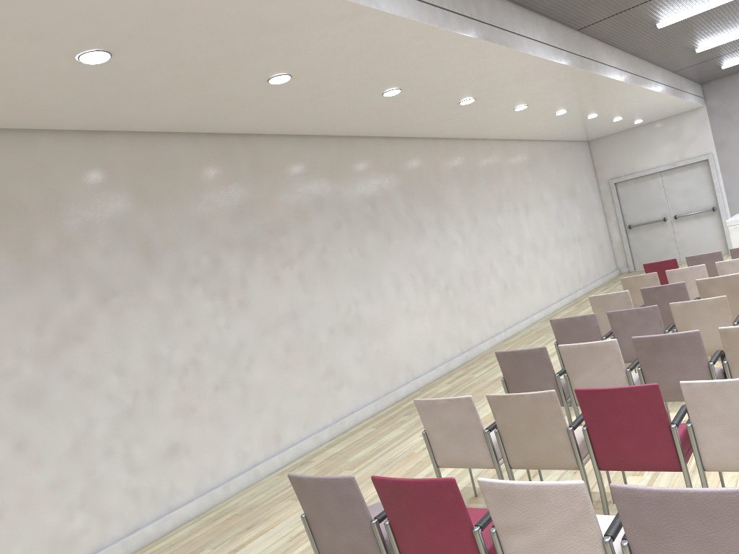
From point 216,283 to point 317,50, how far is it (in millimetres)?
2578

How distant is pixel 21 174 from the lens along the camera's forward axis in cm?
504

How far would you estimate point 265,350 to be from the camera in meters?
6.71

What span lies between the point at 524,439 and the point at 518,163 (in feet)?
31.6

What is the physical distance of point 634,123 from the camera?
14.9m

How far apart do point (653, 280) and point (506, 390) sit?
3667 mm

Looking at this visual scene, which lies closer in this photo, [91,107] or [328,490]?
[328,490]

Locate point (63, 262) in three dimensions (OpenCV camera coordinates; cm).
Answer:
(-248, -12, 519)

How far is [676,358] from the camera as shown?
441cm

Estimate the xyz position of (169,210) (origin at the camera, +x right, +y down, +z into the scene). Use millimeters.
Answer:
(-1899, -639, 6069)

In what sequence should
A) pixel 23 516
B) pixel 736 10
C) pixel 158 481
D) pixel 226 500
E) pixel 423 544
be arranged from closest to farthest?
1. pixel 423 544
2. pixel 23 516
3. pixel 158 481
4. pixel 226 500
5. pixel 736 10

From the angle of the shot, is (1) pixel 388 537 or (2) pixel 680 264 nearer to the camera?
(1) pixel 388 537

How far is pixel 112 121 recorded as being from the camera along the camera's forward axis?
541 cm

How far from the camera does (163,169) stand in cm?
609

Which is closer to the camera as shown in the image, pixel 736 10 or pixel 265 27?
pixel 265 27

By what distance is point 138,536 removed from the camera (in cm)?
523

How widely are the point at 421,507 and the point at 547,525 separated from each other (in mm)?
566

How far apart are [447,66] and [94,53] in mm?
3391

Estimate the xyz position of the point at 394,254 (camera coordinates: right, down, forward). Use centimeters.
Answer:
(34, -32, 883)

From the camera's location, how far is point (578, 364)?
15.9 ft

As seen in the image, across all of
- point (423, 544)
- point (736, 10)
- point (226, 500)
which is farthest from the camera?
point (736, 10)

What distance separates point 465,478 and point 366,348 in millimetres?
3148

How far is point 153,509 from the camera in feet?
17.8
